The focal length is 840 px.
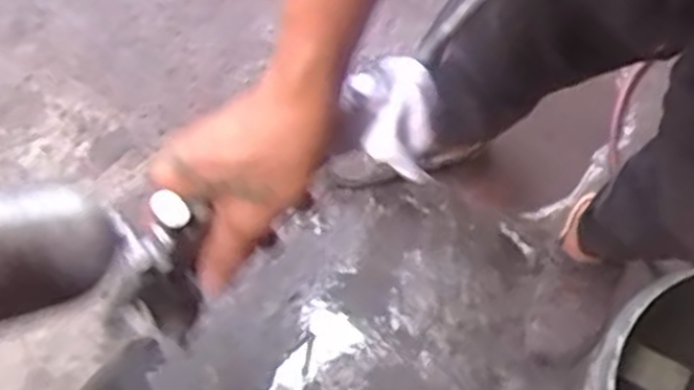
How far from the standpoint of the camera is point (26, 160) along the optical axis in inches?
53.38

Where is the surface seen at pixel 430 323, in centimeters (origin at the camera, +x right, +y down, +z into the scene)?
(12.8, 19.3, 126.4)

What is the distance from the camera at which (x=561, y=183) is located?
4.281ft

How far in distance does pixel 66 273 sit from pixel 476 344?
2.766 ft

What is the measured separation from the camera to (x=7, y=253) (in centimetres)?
46.1

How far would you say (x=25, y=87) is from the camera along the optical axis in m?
1.378

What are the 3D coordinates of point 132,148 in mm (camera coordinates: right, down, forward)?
(-327, -73, 1349)

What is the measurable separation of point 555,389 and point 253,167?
896mm

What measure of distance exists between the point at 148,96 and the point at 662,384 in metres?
0.865

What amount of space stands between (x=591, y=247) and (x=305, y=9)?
86.0cm

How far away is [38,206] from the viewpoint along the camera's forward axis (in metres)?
0.497

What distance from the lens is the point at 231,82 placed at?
1.361m

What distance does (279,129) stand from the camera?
0.436 metres

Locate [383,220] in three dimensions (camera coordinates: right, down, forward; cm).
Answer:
(6.0, 3.9, 132.3)

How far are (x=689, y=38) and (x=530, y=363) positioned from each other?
0.708 meters

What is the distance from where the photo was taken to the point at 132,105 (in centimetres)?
134.9

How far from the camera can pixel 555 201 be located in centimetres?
130.1

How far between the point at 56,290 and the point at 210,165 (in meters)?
0.125
